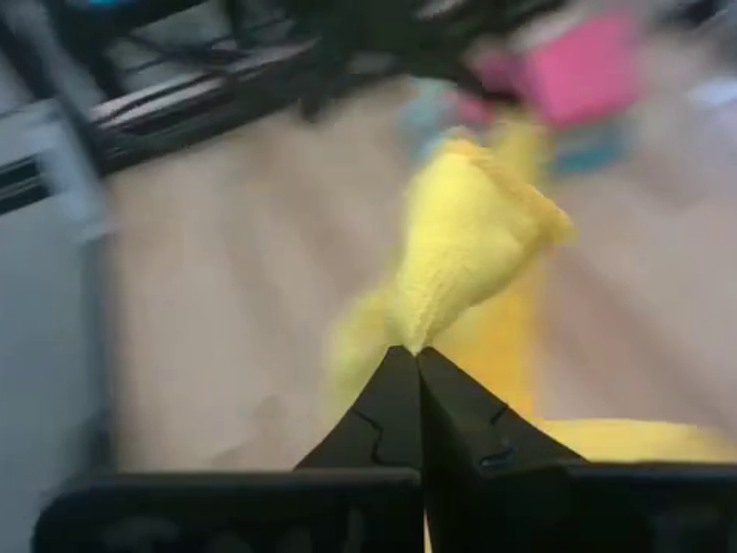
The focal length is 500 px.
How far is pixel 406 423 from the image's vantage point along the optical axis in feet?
0.232

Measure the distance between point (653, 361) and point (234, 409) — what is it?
0.312m

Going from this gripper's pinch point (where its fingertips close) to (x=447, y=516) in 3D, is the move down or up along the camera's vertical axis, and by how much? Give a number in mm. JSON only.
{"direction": "down", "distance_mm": 18}

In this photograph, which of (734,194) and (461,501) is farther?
(734,194)

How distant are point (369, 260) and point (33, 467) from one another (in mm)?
316

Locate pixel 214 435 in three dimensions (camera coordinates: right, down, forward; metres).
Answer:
(-0.116, 0.119, 0.371)

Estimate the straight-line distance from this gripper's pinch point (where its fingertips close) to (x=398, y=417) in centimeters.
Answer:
3.8

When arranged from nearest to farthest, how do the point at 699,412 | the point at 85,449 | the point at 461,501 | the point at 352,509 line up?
the point at 352,509
the point at 461,501
the point at 699,412
the point at 85,449

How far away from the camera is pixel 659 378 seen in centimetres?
35.1

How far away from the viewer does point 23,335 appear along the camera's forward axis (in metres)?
0.461

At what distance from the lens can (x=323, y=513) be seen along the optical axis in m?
0.035

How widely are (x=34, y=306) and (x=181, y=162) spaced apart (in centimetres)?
22.7

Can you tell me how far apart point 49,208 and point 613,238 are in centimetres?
60.5

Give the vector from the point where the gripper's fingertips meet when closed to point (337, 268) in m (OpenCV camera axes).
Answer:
(-0.038, -0.027, 0.347)

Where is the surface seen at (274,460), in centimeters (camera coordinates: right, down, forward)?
(-6.7, 13.0, 35.3)

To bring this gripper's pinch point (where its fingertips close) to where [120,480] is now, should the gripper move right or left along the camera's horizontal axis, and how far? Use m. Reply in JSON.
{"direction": "left", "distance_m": 0.027}

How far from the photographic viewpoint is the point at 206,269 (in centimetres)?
47.9

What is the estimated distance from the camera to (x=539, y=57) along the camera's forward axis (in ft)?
1.555

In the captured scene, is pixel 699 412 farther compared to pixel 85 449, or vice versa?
pixel 85 449

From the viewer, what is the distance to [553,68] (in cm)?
46.3

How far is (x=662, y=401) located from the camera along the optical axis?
0.340m

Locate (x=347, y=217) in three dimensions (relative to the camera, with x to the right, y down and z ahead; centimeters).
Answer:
(-2.1, -5.9, 49.7)

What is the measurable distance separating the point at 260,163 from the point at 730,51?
551 millimetres

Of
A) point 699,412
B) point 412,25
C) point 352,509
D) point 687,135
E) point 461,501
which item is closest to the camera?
point 352,509

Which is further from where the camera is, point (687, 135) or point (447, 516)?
point (687, 135)

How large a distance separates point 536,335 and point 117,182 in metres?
0.502

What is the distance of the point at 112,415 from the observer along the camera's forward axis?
0.394m
